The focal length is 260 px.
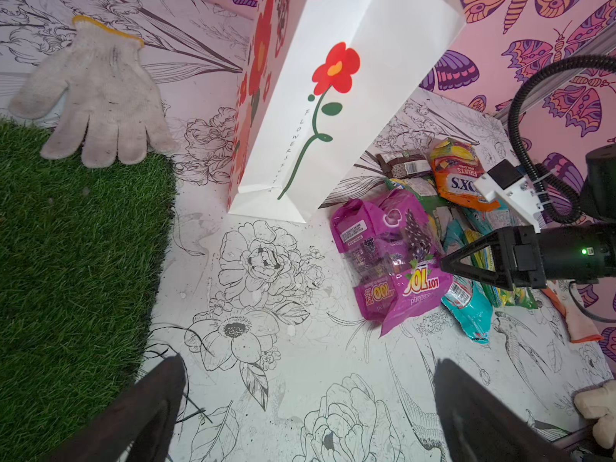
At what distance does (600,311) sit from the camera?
62.1 centimetres

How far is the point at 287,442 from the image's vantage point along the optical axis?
273 mm

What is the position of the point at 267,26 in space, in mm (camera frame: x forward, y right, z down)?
(245, -38, -183)

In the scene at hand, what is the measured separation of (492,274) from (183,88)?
1.549 ft

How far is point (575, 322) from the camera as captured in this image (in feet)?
1.759

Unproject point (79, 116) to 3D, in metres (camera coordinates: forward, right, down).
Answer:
(0.287, -0.256, -0.119)

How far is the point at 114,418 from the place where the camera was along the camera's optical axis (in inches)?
2.64

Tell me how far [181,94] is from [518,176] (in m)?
0.455

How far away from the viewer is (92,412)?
0.217 metres

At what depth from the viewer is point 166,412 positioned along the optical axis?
3.36 inches

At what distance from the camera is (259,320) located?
11.96 inches

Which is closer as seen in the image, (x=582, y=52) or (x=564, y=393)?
(x=564, y=393)

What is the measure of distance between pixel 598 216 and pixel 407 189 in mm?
234

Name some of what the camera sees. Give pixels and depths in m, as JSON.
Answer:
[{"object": "dark brown bar", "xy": [404, 164], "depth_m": 0.495}, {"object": "white paper bag", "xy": [337, 100], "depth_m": 0.213}, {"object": "orange glove", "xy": [576, 316], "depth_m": 0.543}, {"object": "orange bag", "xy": [456, 176], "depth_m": 0.506}]

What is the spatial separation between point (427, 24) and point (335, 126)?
96 millimetres

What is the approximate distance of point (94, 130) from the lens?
290 millimetres

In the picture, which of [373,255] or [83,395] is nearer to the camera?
[83,395]

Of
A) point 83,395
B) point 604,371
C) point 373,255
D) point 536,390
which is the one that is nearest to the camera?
point 83,395
